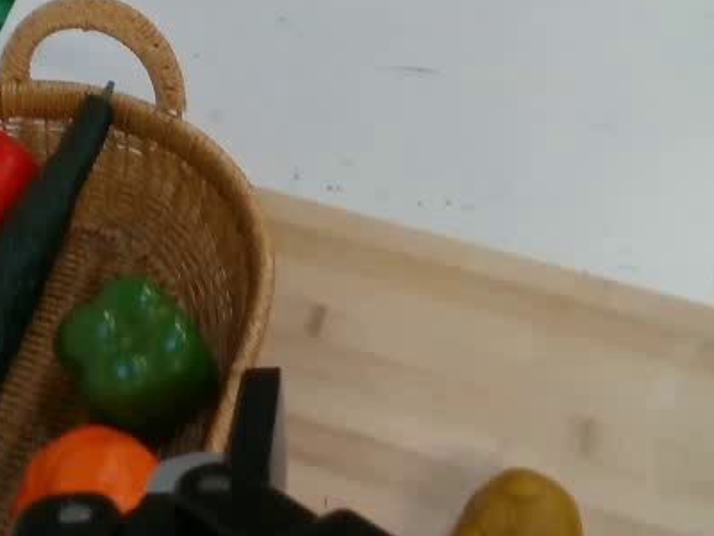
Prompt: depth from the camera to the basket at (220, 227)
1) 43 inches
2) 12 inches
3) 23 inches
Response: 3

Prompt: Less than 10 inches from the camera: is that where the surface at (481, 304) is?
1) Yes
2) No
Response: 2

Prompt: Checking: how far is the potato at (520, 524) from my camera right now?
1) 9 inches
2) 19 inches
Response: 2

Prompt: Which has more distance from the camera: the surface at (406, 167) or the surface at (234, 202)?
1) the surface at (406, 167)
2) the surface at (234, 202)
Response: 1

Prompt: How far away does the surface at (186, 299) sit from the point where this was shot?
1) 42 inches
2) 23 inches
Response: 2

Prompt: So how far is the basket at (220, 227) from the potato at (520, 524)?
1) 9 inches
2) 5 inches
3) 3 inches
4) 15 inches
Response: 1

